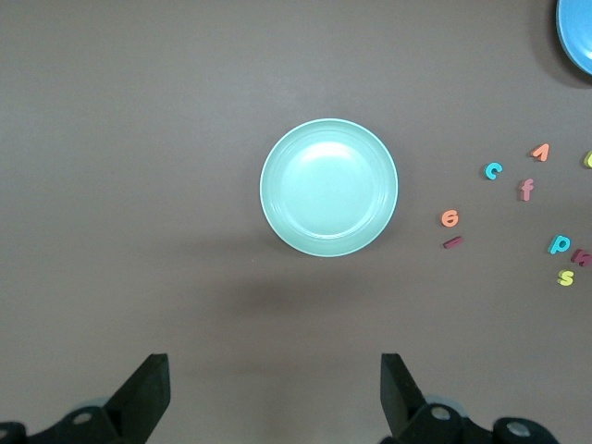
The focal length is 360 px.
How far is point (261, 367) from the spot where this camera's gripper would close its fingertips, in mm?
460

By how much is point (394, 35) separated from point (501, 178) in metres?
0.27

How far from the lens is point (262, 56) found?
50.3 centimetres

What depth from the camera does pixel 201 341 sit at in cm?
57.7

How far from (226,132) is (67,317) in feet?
1.26

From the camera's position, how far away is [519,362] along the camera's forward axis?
60.0cm

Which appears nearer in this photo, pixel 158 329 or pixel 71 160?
pixel 71 160

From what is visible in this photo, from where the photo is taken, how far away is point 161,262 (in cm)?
55.2

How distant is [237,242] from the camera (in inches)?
21.64

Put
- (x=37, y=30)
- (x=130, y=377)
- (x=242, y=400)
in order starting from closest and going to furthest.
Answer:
(x=130, y=377) < (x=37, y=30) < (x=242, y=400)

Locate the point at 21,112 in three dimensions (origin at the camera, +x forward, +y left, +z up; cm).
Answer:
(50.7, 39.6, 16.2)

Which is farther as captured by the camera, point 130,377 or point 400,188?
point 400,188

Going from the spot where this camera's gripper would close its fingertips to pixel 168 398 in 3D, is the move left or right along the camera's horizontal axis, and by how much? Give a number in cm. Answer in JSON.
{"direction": "left", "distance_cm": 4.7}

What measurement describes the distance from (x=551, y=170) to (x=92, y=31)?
69.8 cm

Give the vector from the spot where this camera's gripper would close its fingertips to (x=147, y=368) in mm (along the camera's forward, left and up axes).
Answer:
(-31, 46, 9)

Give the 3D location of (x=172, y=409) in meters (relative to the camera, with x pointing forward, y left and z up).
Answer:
(0.597, 0.212, -0.307)

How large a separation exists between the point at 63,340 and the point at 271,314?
0.34 m

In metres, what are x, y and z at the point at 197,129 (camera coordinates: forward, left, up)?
(0.518, 0.147, 0.139)

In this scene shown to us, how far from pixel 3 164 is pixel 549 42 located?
811 millimetres

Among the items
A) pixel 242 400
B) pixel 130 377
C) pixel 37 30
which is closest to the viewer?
pixel 130 377

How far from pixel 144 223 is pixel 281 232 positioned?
0.684ft

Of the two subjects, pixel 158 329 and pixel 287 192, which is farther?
pixel 158 329

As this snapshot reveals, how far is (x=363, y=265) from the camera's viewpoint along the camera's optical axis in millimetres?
562

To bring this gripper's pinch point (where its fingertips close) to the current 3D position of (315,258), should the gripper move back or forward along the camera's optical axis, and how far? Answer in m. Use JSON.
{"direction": "forward", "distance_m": 0.393}

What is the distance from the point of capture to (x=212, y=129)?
51.9 centimetres

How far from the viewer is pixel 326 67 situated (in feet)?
1.67

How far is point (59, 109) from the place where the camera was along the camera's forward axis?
1.666 ft
